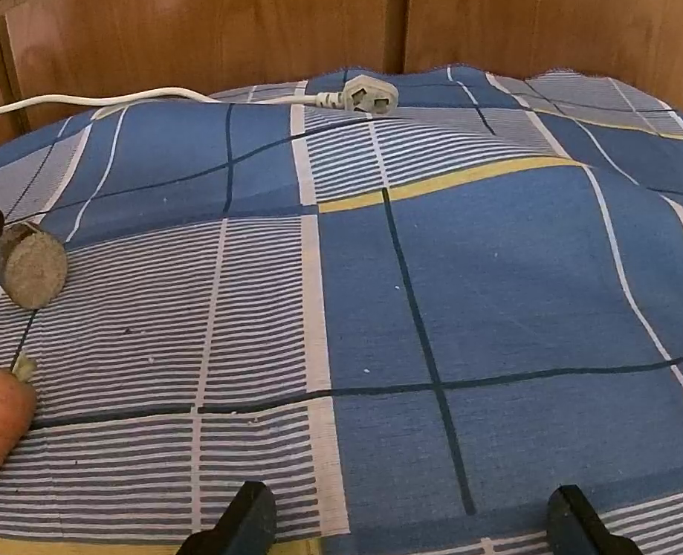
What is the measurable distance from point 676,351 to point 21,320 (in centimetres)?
28.9

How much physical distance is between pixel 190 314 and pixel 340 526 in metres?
0.101

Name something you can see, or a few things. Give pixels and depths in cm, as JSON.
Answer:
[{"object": "plug", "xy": [368, 95], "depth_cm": 29.0}]

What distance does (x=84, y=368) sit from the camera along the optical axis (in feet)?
0.507

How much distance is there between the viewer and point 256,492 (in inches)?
3.90

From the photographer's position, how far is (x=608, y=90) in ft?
1.231

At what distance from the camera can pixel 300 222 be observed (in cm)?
21.3

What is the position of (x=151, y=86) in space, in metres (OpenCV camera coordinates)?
(-0.183, -0.187, 0.384)

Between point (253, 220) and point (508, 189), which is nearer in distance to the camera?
point (508, 189)

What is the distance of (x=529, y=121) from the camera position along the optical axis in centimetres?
30.8

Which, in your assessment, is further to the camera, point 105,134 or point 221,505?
point 105,134

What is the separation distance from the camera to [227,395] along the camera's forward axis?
14.1 centimetres

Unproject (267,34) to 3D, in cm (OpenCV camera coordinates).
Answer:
(-7.3, -22.3, 37.2)

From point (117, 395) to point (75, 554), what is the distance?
2.27 inches

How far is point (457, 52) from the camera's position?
0.395m

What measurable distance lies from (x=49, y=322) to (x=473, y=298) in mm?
184

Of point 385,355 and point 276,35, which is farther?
point 276,35

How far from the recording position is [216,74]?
1.275 feet
